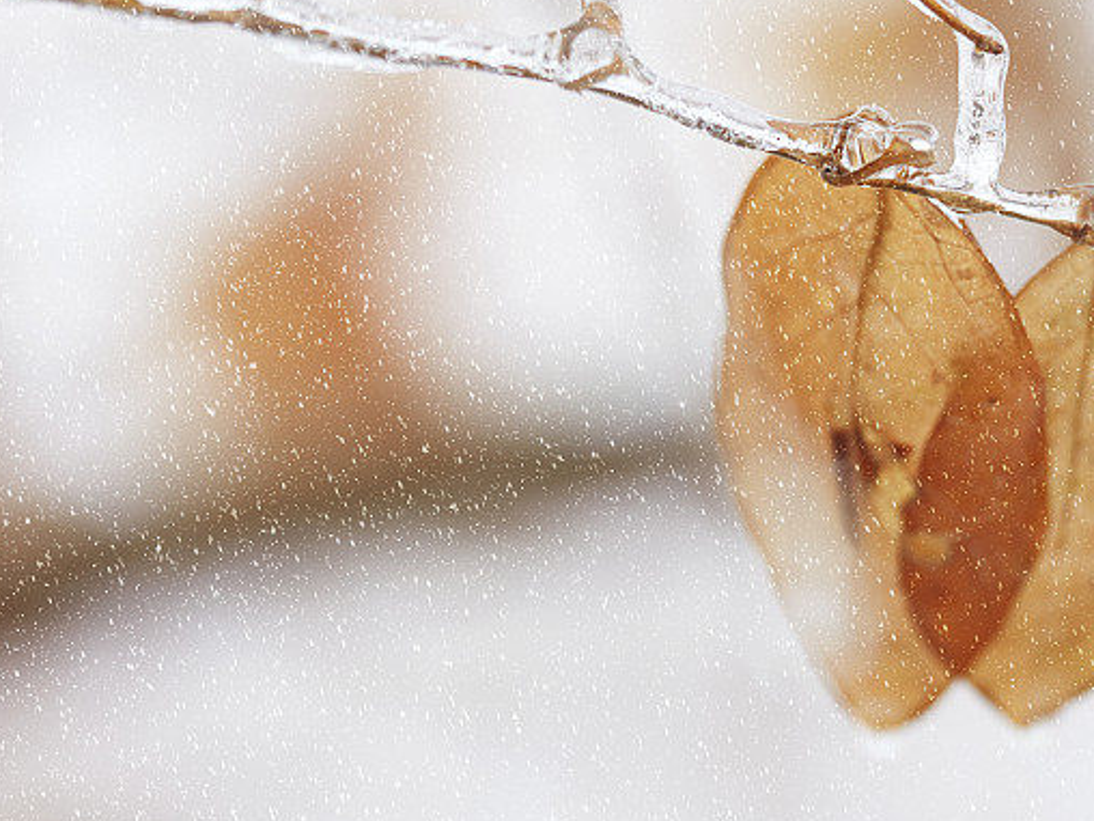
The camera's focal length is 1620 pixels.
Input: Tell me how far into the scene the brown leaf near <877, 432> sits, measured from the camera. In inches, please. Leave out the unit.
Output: 4.9
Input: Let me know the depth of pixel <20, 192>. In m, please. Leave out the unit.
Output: 0.118
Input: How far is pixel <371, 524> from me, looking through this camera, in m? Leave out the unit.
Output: 0.124
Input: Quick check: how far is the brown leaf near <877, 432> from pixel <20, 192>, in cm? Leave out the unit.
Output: 6.5
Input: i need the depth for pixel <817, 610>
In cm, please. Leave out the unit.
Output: 12.8
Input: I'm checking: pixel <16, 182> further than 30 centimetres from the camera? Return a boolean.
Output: False
